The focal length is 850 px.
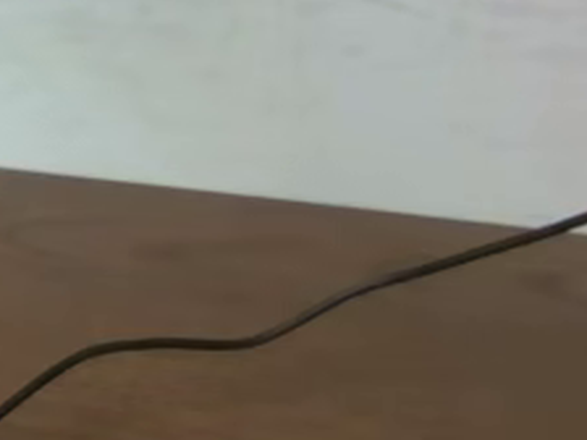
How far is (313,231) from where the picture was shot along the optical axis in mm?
580

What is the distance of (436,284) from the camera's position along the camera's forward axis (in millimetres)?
533

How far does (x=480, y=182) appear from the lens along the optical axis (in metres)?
0.62

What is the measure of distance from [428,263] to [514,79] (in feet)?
0.43

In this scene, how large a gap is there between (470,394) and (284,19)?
27.3cm

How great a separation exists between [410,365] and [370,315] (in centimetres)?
5.0

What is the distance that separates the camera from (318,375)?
430 mm

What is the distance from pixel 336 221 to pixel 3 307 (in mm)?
244

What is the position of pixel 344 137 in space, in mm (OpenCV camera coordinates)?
(31, -55, 612)

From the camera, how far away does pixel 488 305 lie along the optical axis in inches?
20.32

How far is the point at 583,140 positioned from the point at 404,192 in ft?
0.36

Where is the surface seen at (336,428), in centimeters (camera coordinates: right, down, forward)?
(1.8, 9.4, 39.4)

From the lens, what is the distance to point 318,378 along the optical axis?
1.402 feet

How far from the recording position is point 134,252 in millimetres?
525

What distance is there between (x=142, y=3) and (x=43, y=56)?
0.08 metres

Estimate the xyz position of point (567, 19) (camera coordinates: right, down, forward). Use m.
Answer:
(0.156, -0.118, 0.573)

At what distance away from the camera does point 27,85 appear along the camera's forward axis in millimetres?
605

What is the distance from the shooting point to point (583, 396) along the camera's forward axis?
444 millimetres
